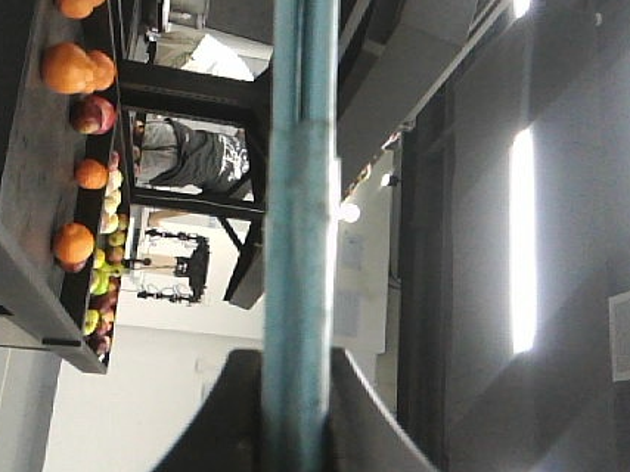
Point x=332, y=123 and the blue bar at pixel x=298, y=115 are 0.5 cm apart.
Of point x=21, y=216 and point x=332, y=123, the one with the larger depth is point x=21, y=216.
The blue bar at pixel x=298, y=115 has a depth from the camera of 9.5 cm.
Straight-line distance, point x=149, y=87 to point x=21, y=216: 93.7 cm.
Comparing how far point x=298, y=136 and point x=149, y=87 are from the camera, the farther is point x=149, y=87.
